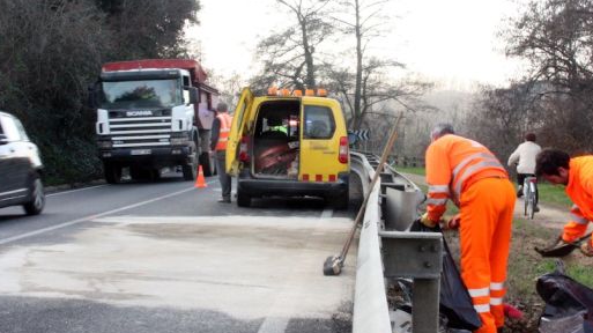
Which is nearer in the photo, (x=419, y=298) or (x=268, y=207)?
(x=419, y=298)

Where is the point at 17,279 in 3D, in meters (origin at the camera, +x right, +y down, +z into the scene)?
(-2.38, 0.96, 7.00)

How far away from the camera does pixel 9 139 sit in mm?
12327

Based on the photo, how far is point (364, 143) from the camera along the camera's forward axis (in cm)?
4385

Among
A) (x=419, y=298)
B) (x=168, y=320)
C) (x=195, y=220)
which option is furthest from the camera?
(x=195, y=220)

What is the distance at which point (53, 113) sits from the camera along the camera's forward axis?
26781 millimetres

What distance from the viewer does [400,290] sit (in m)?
6.66

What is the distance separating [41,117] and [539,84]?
49.8ft

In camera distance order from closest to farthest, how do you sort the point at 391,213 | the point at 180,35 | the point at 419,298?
1. the point at 419,298
2. the point at 391,213
3. the point at 180,35

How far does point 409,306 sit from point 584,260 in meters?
5.32

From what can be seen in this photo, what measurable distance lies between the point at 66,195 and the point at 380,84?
1171 inches

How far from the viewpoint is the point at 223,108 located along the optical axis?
1546 cm

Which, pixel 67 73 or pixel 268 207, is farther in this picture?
pixel 67 73

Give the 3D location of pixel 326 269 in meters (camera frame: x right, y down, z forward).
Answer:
(0.28, 0.95, 7.55)

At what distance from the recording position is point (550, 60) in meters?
22.9

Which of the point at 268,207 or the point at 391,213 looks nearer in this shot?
the point at 391,213

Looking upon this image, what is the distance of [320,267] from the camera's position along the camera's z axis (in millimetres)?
8031

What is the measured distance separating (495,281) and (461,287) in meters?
0.47

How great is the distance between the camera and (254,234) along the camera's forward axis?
1066 cm

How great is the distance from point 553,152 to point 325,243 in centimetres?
488

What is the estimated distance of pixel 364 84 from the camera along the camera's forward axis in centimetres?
4589

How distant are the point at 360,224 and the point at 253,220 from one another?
196 centimetres

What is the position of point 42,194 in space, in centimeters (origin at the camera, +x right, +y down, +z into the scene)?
(-416, 46, 1340)
